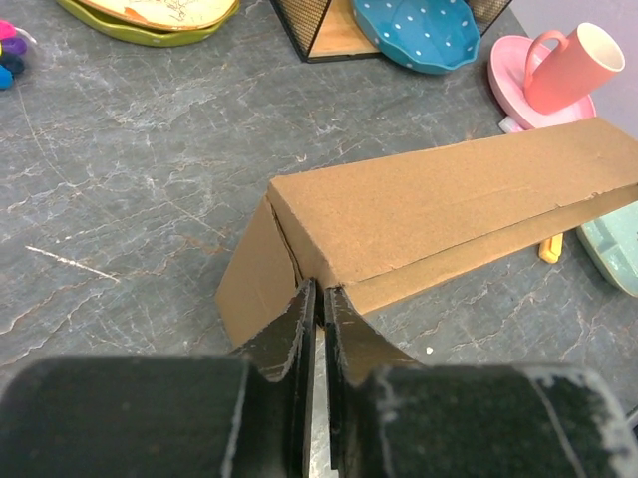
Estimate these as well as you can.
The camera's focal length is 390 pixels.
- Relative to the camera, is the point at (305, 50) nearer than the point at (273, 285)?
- no
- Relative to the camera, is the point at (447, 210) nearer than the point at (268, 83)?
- yes
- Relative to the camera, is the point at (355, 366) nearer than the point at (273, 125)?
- yes
